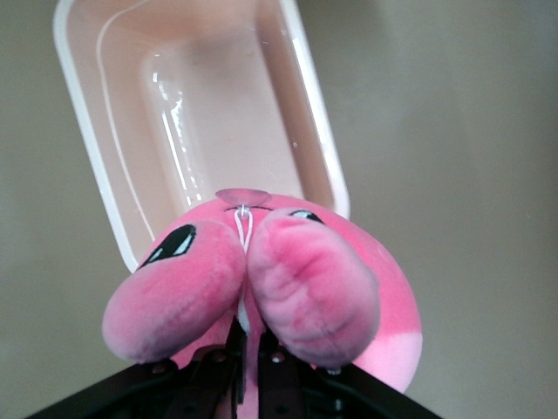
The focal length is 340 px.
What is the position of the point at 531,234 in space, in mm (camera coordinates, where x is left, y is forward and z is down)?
(-343, 458, 32)

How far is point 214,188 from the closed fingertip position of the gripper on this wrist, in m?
0.339

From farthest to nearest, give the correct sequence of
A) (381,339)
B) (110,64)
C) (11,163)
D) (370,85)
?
(11,163) → (370,85) → (110,64) → (381,339)

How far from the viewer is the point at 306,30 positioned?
0.451 m

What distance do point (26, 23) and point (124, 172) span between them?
0.307 meters

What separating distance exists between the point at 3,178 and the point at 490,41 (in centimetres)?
70.8

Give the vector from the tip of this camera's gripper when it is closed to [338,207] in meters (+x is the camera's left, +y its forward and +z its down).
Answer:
(-0.067, 0.165, -0.063)

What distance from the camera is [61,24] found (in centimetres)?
32.5

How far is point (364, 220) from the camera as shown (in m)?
0.469

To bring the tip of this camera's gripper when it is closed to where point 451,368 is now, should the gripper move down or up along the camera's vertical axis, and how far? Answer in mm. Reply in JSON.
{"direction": "down", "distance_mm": 167}

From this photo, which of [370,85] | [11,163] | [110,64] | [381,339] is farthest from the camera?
[11,163]

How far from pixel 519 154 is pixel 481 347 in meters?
0.275

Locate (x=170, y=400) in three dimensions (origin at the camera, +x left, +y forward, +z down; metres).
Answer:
(0.035, 0.106, 0.060)

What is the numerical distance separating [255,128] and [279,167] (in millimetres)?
62

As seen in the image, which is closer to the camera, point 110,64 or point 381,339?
point 381,339

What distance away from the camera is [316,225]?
12.5cm

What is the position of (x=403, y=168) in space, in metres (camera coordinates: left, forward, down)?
(-0.166, 0.460, -0.058)

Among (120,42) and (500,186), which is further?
(500,186)

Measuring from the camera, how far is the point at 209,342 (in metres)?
0.131

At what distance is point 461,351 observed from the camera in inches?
18.80

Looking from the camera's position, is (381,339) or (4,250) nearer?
(381,339)

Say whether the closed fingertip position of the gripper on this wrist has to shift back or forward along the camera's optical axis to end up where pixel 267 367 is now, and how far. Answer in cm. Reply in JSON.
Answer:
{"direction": "back", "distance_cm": 5.1}

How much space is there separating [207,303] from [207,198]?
383 millimetres

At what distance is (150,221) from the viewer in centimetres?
39.3

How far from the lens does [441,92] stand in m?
0.448

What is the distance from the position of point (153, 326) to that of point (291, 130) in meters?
0.395

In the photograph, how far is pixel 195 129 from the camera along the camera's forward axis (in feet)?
1.545
